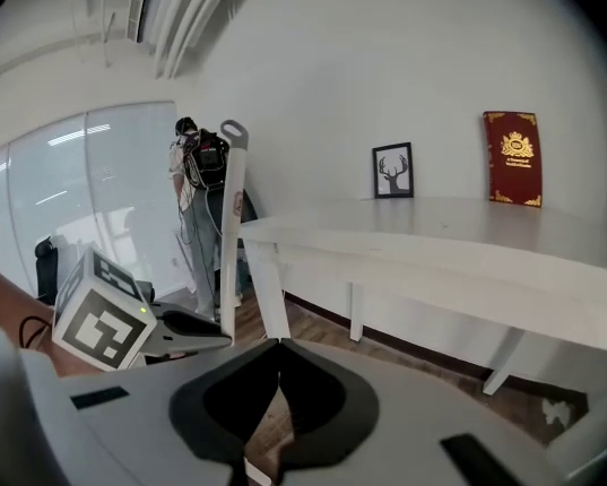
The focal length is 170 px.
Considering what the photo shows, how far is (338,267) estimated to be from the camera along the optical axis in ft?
0.658

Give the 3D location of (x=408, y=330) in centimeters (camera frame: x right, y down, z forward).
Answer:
(52.0, 40.9, 71.3)

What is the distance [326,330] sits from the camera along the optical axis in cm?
99.9

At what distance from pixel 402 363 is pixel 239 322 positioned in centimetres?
108.6

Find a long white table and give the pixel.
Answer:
(461, 236)

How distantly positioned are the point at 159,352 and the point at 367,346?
998 mm

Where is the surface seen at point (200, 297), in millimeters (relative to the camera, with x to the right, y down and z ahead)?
(-754, 399, 1082)

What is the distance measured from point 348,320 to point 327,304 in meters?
0.171

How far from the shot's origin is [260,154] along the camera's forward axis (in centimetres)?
110.4

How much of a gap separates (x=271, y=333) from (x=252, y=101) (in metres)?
1.406

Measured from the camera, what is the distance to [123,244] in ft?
4.136

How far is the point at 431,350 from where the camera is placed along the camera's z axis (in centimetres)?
64.1

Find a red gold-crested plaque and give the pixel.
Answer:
(513, 159)

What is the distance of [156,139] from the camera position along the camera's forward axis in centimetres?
141.0

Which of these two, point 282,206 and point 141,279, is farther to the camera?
point 141,279

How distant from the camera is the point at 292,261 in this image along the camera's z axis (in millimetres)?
272

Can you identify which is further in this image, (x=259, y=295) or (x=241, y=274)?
(x=241, y=274)

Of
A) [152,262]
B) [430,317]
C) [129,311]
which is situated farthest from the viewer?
[152,262]

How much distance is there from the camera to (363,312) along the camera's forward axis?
865 mm
